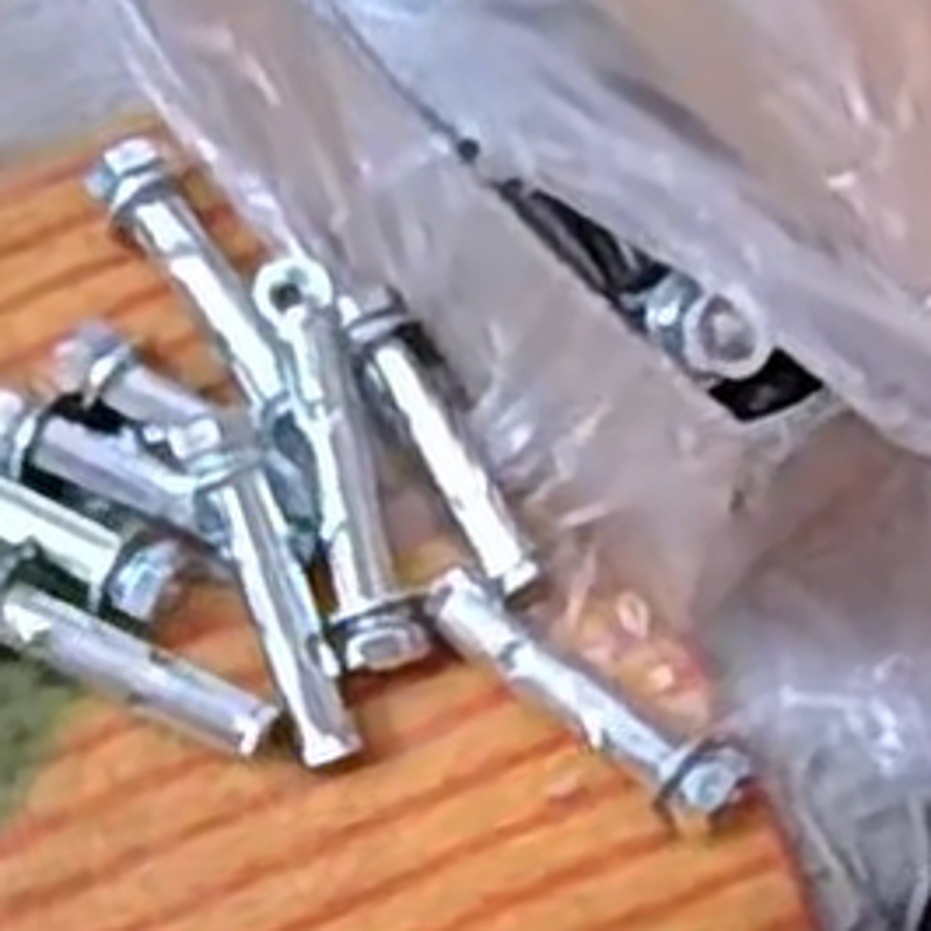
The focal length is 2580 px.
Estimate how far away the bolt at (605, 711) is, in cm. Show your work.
Edges: (424, 593), (736, 804)
Real span ≈ 5.9 cm
Span in pixels = √((736 - 424)² + (804 - 593)²) = 377 px
Depth = focal length · real span / span in pixels = 2580 · 5.9 / 377 = 40.4 cm
